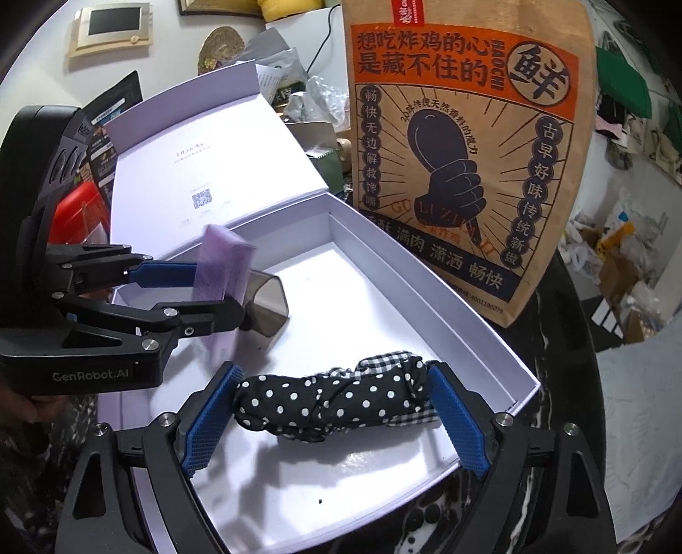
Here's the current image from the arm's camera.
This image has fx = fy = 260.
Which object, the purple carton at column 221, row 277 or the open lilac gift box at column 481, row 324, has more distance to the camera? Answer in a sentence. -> In terms of distance to the camera, between the purple carton at column 221, row 277 and the open lilac gift box at column 481, row 324 the larger belongs to the purple carton.
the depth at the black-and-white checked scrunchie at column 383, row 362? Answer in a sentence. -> Relative to the camera, the black-and-white checked scrunchie at column 383, row 362 sits at a depth of 14.4 cm.
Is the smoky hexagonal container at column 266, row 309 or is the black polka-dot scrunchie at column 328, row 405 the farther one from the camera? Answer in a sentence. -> Out of the smoky hexagonal container at column 266, row 309 and the black polka-dot scrunchie at column 328, row 405, the one further from the camera is the smoky hexagonal container.
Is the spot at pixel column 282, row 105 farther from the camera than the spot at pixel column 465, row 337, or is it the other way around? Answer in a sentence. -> In terms of distance to the camera, between the spot at pixel column 282, row 105 and the spot at pixel column 465, row 337 the larger belongs to the spot at pixel column 282, row 105.
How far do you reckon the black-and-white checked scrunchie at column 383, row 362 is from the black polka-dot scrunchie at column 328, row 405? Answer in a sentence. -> The vector from the black-and-white checked scrunchie at column 383, row 362 to the black polka-dot scrunchie at column 328, row 405 has a length of 5.6 cm.
